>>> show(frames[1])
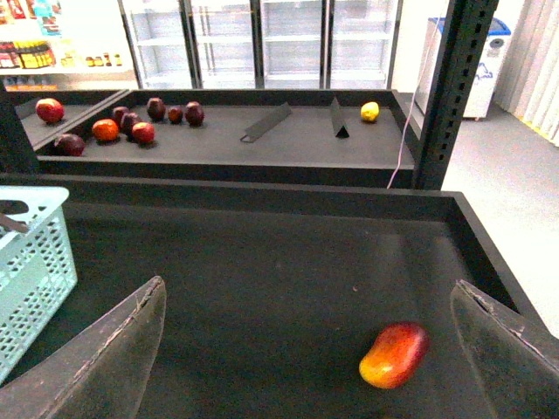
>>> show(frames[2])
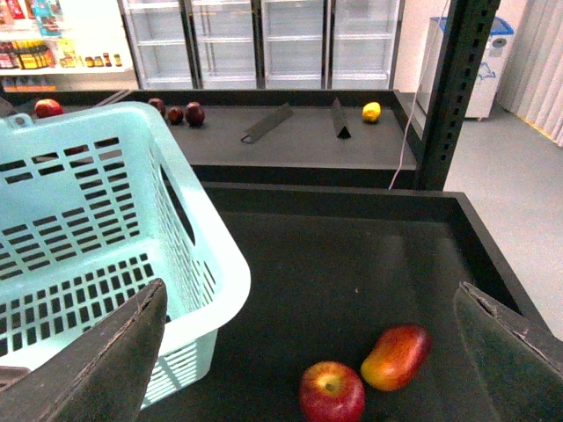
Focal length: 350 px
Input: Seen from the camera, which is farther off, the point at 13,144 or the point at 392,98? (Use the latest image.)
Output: The point at 392,98.
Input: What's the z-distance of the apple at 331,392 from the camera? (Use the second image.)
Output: I'd estimate 16.2 inches.
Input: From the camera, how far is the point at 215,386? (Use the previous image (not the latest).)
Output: Depth: 19.1 inches.
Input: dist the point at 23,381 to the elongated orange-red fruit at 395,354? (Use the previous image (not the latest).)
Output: My estimate is 18.6 inches.
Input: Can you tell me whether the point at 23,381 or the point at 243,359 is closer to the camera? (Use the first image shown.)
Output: Going with the point at 23,381.
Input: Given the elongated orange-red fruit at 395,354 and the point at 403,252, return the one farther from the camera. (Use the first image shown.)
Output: Probably the point at 403,252.
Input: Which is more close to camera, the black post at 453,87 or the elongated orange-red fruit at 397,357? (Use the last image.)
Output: The elongated orange-red fruit is nearer.
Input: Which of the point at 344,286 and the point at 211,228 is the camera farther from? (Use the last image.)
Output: The point at 344,286, I'd say.
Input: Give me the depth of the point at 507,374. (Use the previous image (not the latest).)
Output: Close to 3.1 inches.
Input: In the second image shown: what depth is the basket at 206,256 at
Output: That's 10.2 inches.
